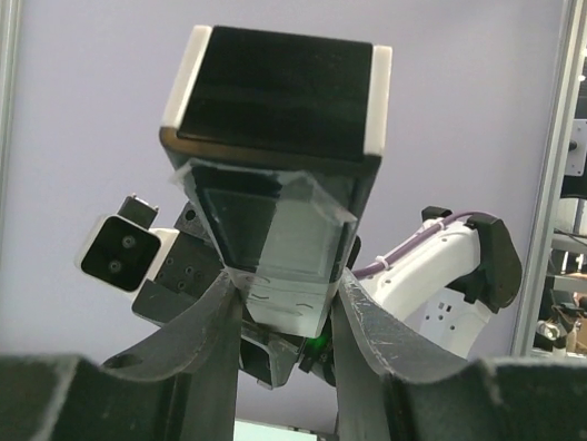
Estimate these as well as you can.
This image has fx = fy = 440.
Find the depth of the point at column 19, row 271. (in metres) 0.859m
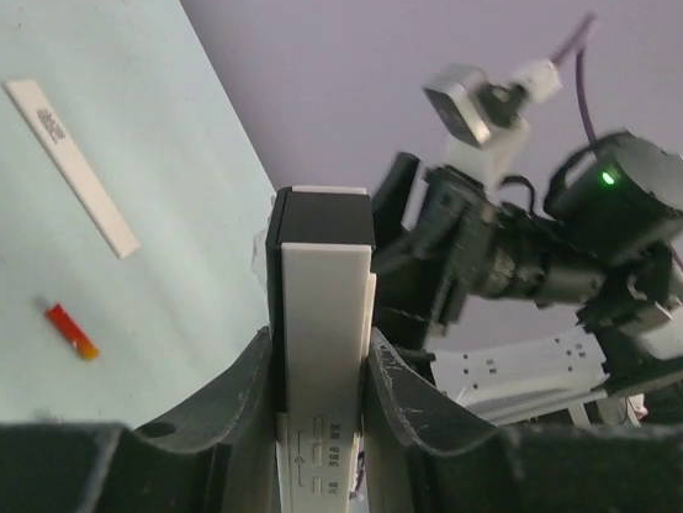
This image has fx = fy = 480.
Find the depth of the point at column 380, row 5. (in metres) 0.730m
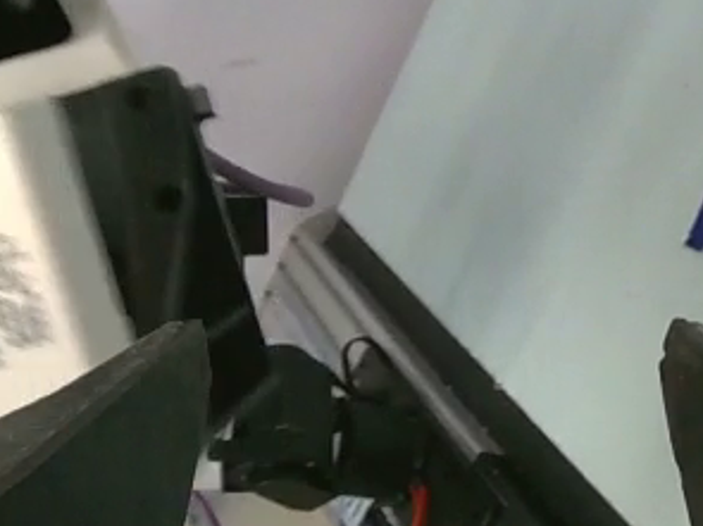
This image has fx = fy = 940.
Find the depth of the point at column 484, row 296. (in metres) 0.630m
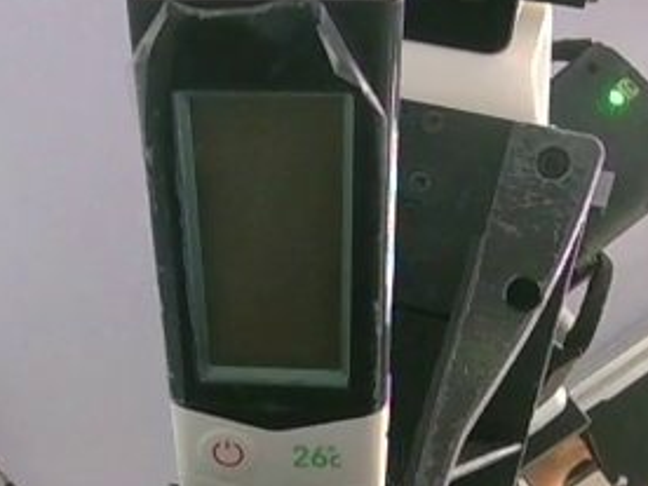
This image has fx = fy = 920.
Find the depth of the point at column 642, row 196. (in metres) 0.296m
